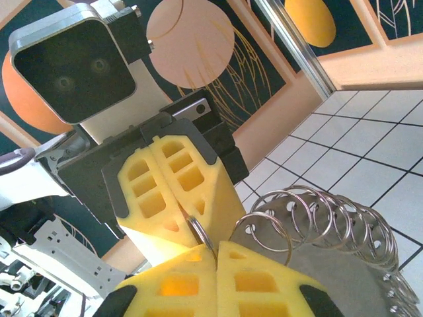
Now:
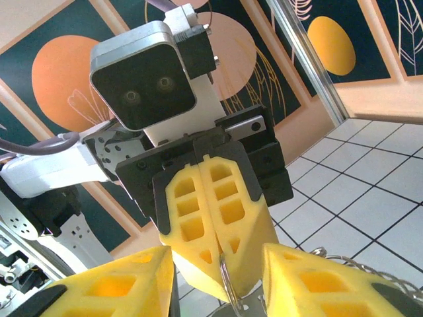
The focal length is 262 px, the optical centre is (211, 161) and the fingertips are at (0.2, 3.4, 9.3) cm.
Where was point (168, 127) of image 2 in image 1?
[111, 122]
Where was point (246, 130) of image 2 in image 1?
[192, 113]
